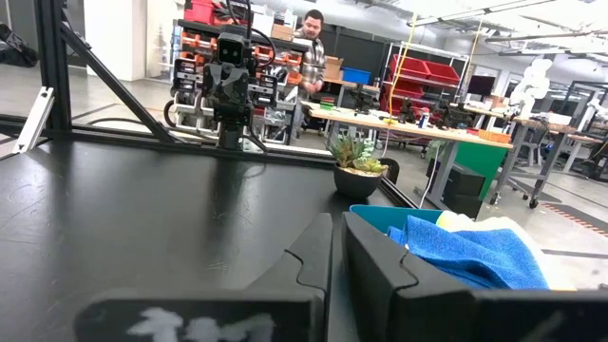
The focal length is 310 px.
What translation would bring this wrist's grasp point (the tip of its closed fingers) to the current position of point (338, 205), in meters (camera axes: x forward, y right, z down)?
(0.475, 0.053, 0.043)

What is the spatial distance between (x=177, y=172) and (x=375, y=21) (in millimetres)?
4970

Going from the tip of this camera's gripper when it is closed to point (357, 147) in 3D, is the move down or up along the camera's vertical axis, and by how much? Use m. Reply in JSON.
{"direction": "up", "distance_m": 0.070}

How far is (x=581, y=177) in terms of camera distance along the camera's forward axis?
5.106m

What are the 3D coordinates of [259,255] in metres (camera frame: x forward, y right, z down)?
(0.396, -0.058, 0.106)

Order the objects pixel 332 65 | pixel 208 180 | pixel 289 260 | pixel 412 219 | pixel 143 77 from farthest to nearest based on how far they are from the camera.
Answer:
pixel 143 77 > pixel 332 65 > pixel 208 180 > pixel 412 219 > pixel 289 260

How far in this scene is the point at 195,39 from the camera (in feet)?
6.837

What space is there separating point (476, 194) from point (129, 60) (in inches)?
202.10

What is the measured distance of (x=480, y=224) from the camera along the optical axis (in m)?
0.387

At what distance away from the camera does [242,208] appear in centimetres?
50.4

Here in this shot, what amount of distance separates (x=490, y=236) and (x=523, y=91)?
3.406m

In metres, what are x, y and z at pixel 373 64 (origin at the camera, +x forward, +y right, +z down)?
(4.543, 1.014, -1.609)

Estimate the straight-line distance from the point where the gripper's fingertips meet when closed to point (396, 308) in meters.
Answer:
0.052

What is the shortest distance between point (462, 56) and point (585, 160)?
115.72 inches

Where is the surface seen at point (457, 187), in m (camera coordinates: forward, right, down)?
(2.722, 1.350, 0.130)

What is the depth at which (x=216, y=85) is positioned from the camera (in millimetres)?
509

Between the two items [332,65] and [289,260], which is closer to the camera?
[289,260]

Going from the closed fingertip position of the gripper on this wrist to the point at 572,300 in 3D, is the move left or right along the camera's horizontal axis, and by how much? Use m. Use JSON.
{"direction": "right", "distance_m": 0.020}

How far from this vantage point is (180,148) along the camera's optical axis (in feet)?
2.311

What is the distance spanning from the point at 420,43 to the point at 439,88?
36.25 inches

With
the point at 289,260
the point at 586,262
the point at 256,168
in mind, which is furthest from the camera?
the point at 586,262

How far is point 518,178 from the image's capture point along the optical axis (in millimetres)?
3705

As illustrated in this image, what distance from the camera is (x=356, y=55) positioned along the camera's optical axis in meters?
4.509

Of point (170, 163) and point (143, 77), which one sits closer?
point (170, 163)

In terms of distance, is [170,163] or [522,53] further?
[522,53]

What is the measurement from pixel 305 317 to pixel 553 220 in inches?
155.37

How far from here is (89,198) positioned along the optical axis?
1.463ft
